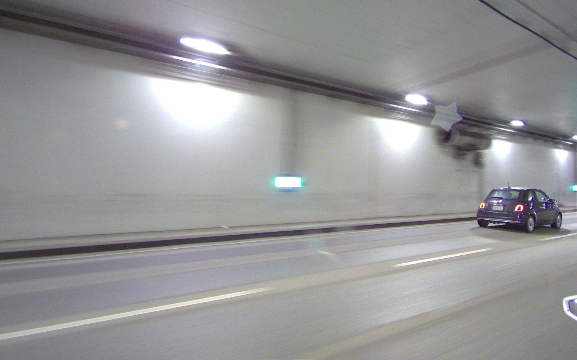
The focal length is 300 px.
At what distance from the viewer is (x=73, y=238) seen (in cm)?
688

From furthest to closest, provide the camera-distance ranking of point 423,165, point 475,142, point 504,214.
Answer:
1. point 475,142
2. point 423,165
3. point 504,214

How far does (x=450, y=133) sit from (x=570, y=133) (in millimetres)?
13046

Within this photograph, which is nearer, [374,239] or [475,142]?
[374,239]

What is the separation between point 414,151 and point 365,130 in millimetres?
3026

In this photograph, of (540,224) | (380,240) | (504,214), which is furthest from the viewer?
(540,224)

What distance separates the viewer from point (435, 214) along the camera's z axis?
43.0 feet

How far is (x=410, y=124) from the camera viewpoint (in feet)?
43.1

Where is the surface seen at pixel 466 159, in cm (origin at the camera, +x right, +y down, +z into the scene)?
(917, -116, 1540)

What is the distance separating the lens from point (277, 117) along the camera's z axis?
970 centimetres

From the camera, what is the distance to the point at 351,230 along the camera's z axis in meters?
9.44

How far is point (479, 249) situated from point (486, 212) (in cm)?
365

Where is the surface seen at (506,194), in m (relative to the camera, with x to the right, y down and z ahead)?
(7.09, 0.38, 9.73)

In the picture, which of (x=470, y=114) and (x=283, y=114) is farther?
(x=470, y=114)

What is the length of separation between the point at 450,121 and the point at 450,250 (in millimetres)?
9942

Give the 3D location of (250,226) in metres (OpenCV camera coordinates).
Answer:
(-1.24, 1.31, 9.06)

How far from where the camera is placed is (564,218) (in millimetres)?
13265

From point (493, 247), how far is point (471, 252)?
958 mm

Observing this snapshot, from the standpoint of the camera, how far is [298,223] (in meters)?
9.83

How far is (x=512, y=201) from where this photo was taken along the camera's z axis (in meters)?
9.55

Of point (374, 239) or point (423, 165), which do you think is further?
point (423, 165)

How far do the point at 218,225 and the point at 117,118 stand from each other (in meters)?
3.75

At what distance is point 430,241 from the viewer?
778 cm
